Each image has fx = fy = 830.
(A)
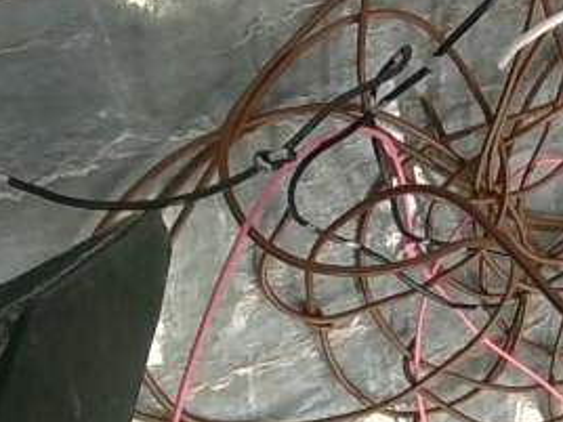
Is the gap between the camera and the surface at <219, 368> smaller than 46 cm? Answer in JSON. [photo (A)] {"result": true}
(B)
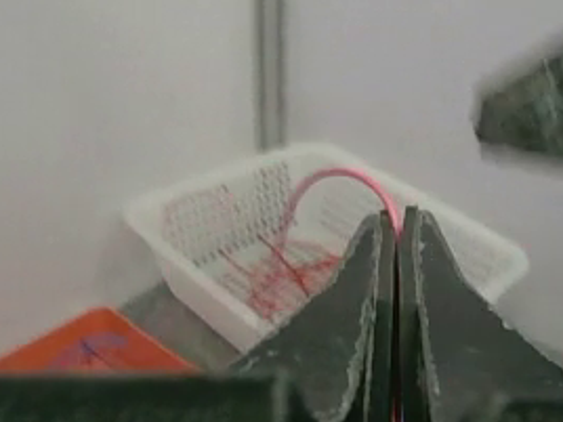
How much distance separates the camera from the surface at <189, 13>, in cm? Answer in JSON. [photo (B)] {"result_cm": 86.7}
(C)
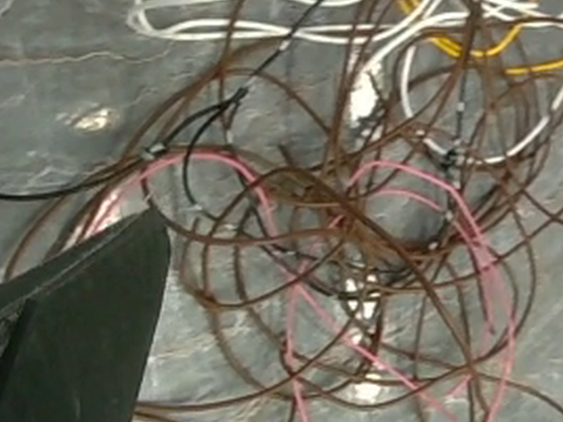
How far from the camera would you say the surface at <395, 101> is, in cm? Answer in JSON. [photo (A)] {"result_cm": 19.0}
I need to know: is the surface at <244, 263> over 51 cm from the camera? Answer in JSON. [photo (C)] {"result": false}
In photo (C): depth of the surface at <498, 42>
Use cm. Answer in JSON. {"result_cm": 30.3}
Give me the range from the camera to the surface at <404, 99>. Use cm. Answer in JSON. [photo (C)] {"result_cm": 28.5}
